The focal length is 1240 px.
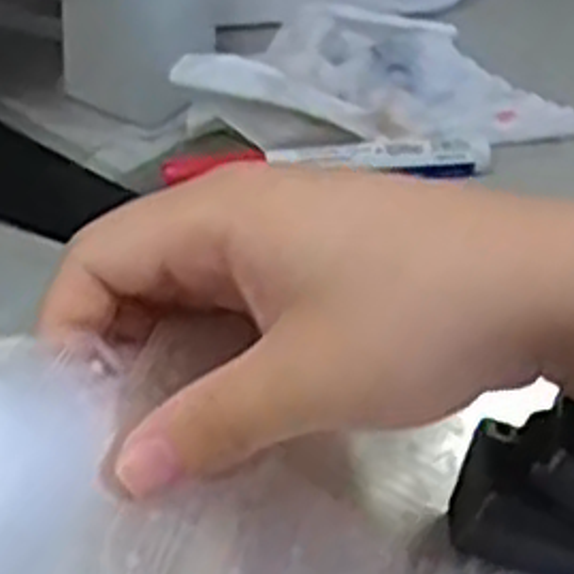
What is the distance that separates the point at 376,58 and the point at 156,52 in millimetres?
121

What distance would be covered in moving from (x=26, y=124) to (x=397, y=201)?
301 mm

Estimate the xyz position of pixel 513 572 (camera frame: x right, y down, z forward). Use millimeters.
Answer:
(62, 78, 346)

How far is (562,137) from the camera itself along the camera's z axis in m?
0.56

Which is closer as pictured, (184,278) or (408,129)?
(184,278)

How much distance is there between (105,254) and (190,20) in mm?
267

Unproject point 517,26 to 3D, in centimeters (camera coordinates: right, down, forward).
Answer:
(13.6, -15.3, 71.5)

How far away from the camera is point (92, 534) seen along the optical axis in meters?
0.30

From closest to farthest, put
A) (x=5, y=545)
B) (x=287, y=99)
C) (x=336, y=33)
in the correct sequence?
(x=5, y=545), (x=287, y=99), (x=336, y=33)

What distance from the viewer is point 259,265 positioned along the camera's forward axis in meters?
0.30

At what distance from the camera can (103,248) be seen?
1.021 ft

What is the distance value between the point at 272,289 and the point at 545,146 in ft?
0.97

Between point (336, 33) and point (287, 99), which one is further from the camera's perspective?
point (336, 33)

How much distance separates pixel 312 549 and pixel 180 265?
3.34 inches

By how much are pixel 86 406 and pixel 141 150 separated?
0.25 m

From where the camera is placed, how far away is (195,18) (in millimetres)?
557

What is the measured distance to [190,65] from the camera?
52.6cm

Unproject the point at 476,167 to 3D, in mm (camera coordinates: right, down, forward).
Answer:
(84, -52, 541)

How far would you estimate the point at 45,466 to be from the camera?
0.30 m

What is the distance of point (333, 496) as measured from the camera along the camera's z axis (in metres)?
0.35

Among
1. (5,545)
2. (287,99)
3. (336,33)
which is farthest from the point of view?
(336,33)

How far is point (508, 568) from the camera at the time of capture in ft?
1.13

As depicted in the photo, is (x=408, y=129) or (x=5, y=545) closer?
(x=5, y=545)
